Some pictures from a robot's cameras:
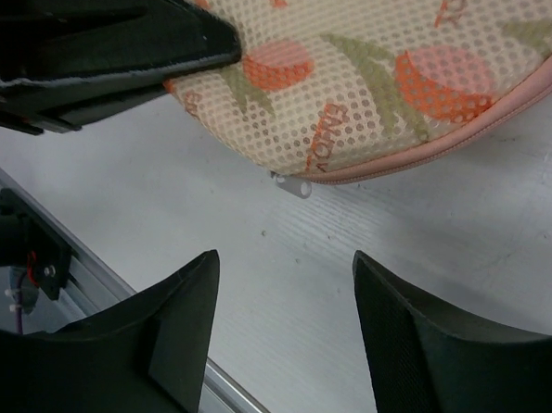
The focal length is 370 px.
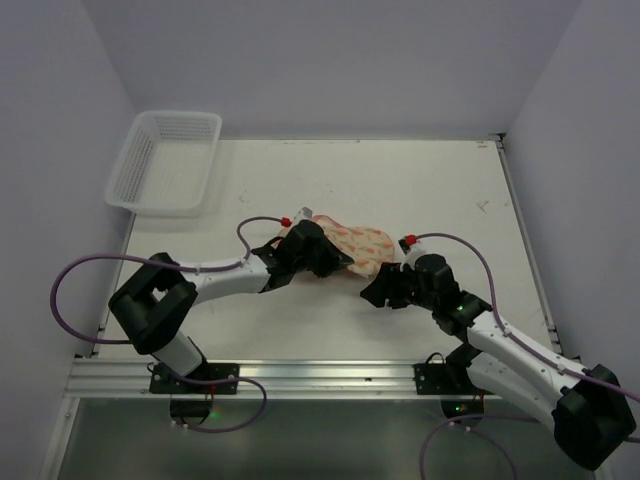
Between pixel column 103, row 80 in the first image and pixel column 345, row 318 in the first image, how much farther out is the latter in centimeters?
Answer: 8.8
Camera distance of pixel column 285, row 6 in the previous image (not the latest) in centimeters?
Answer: 13.1
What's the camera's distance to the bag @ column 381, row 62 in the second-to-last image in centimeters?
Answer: 11.5
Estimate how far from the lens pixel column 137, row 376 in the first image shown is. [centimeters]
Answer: 7.1
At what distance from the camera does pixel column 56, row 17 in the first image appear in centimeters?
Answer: 12.6
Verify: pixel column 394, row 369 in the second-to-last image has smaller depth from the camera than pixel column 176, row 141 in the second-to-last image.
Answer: Yes.
